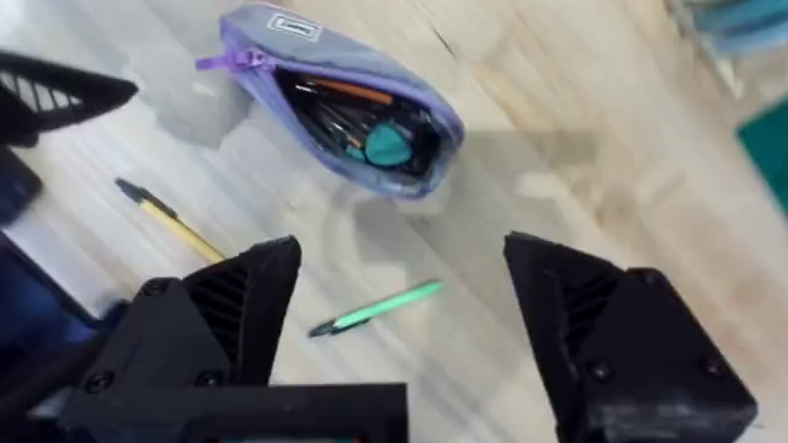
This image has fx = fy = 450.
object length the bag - 8.2 inches
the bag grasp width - 3.7 inches
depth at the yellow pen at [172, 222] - 17.3 inches
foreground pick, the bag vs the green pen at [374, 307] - the bag
